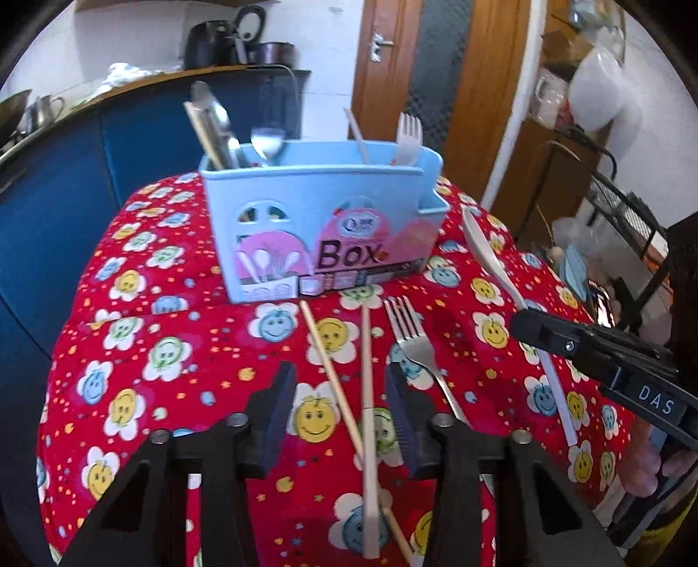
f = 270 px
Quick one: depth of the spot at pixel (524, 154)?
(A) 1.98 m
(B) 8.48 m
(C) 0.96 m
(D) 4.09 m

C

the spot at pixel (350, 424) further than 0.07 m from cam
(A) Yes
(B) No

A

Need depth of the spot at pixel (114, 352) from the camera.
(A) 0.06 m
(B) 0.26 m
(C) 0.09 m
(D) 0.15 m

D

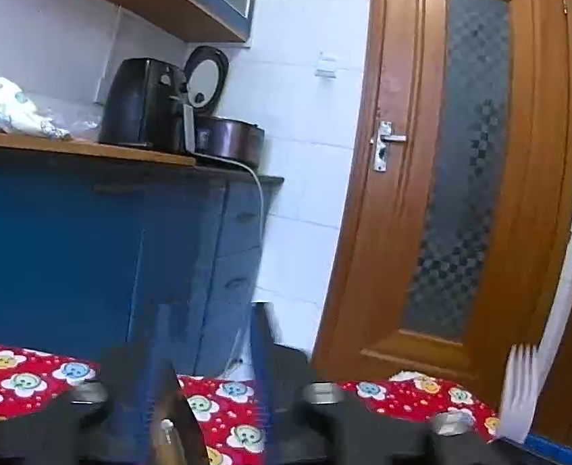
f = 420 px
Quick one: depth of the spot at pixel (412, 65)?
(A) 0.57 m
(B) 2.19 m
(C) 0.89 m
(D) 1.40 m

D

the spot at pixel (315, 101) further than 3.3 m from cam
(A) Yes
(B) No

B

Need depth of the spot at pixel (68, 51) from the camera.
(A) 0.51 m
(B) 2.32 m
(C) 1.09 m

C

